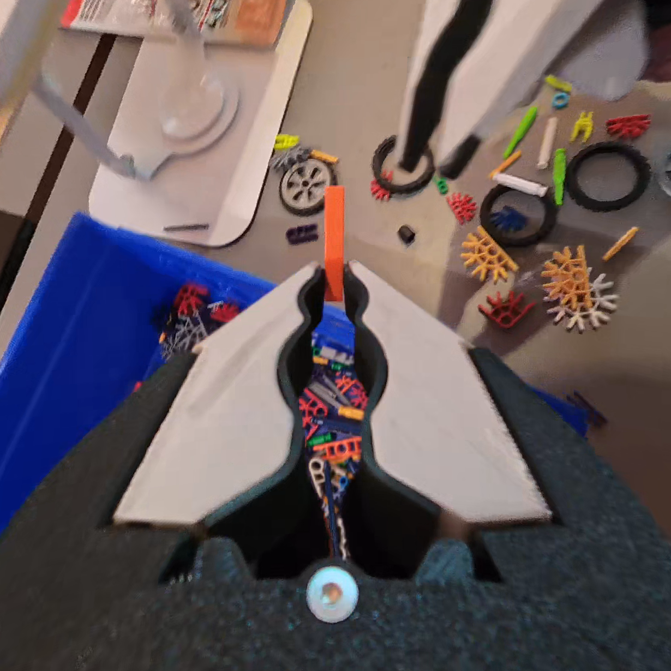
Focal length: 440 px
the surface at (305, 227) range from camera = 31.7 cm
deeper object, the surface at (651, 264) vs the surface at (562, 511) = The surface at (651, 264)
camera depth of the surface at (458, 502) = 6.7 cm
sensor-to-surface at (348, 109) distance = 32.7 cm
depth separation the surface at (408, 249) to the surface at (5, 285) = 11.9 cm
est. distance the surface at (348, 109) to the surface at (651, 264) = 23.1 cm
